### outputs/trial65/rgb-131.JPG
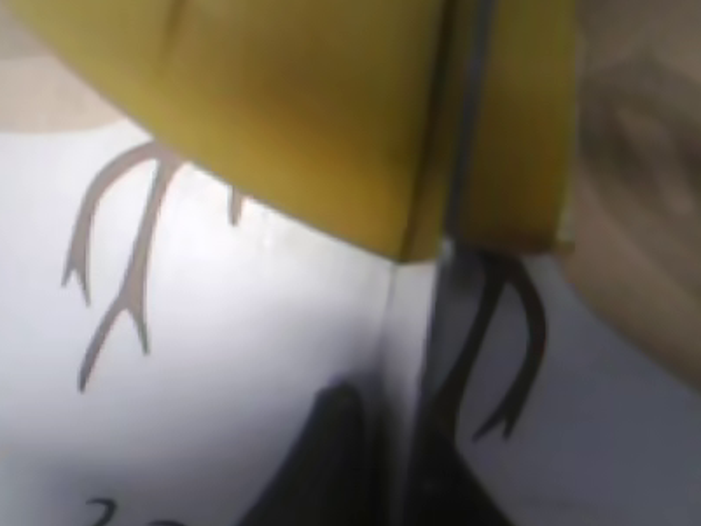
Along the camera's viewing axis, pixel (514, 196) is 8 centimeters out.
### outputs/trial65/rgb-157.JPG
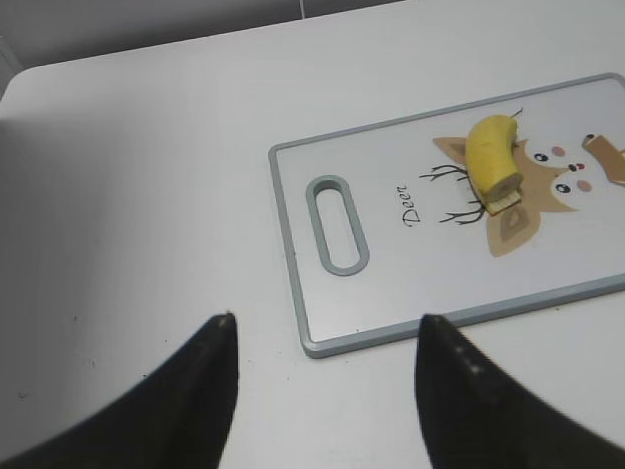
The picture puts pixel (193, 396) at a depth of 9 centimeters.
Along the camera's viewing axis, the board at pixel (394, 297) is 36 centimeters out.
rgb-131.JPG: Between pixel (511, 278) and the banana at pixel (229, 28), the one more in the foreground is the banana at pixel (229, 28).
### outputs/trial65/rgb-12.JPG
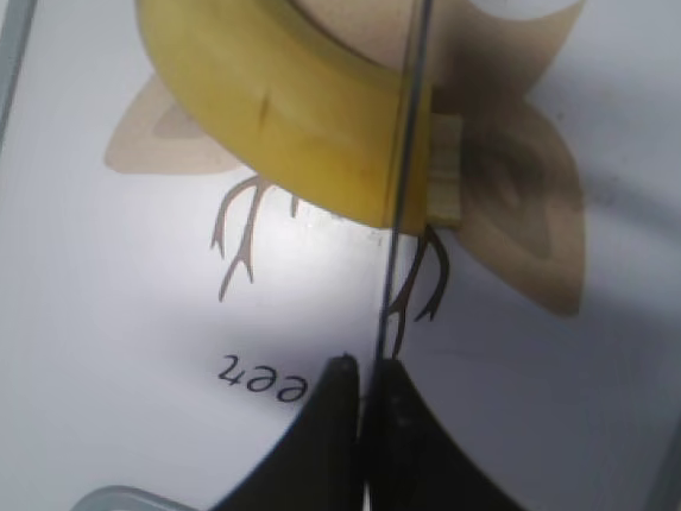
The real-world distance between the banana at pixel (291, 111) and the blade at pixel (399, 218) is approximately 4 centimeters.
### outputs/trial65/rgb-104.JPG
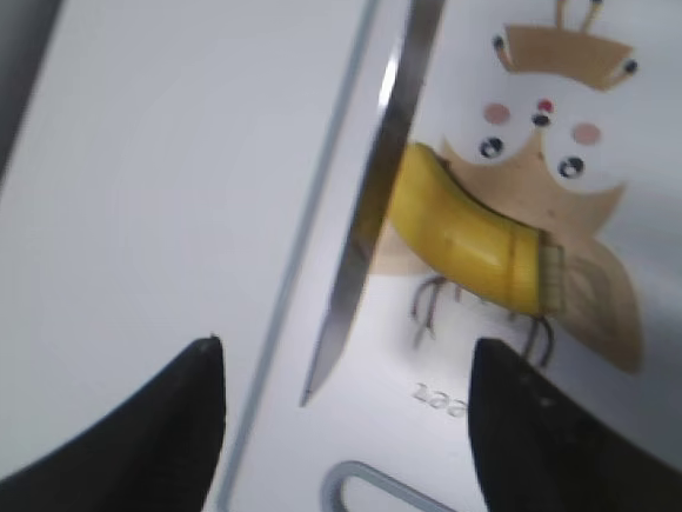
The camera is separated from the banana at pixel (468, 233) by 25 centimeters.
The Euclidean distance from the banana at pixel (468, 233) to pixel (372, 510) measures 14 centimeters.
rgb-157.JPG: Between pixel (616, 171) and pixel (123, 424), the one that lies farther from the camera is pixel (616, 171).
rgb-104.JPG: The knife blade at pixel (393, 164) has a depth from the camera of 27 centimeters.
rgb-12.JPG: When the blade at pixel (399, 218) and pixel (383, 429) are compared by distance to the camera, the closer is pixel (383, 429).
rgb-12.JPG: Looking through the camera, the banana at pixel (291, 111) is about 13 centimeters away.
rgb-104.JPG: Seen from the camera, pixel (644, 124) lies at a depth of 25 centimeters.
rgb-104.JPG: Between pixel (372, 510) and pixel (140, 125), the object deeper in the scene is pixel (140, 125).
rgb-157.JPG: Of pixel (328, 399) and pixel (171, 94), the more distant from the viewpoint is pixel (171, 94).
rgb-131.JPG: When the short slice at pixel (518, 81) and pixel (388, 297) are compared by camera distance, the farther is pixel (388, 297).
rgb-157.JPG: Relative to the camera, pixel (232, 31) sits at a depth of 65 centimeters.
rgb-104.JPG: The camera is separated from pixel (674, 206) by 25 centimeters.
